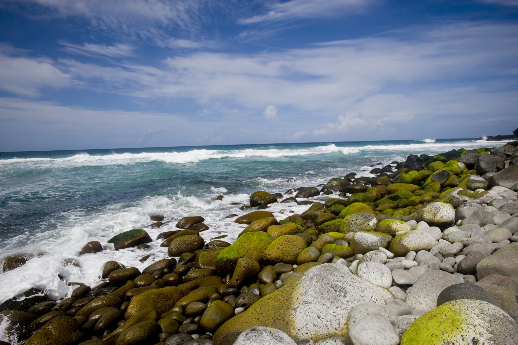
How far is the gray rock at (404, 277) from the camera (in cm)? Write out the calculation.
Opposite edges: (392, 277), (418, 277)
Physical size ≈ 38.0 cm
Size in pixels = 418 - 392 = 26 px
Focal length ≈ 270 px
Depth = focal length · physical size / size in pixels = 270 · 38.0 / 26 = 394.6 cm
